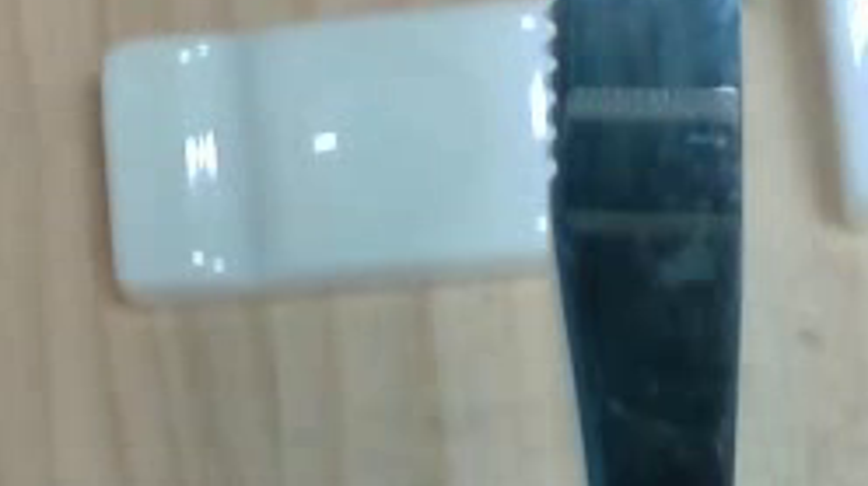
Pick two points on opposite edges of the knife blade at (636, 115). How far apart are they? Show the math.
Real span ≈ 1.5 cm
Edges: (551, 115), (740, 115)
Span in pixels = 740 - 551 = 189 px
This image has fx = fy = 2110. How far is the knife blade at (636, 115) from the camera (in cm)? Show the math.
Depth = focal length * real span / span in pixels = 2110 * 1.5 / 189 = 16.7 cm
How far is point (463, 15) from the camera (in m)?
0.343
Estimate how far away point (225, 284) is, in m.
0.352
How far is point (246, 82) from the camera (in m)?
0.350
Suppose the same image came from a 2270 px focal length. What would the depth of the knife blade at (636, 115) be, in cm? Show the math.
Depth = focal length * real span / span in pixels = 2270 * 1.5 / 189 = 18.0 cm
